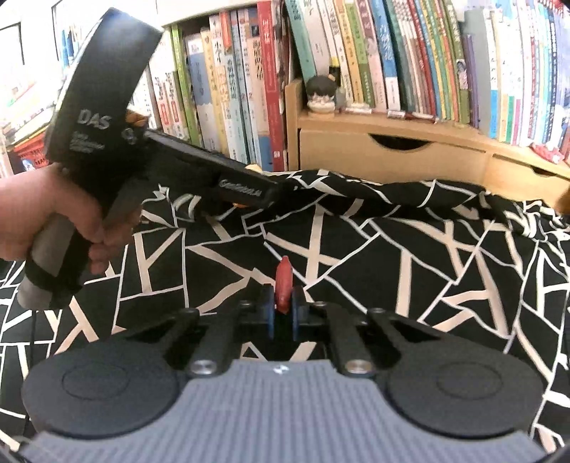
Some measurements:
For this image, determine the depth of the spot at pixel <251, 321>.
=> 8.7 cm
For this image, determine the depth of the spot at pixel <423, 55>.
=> 25.5 cm
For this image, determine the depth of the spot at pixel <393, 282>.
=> 20.6 cm
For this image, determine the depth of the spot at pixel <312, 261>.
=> 23.3 cm
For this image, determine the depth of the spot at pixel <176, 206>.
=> 29.8 cm
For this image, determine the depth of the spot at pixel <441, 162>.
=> 26.9 cm
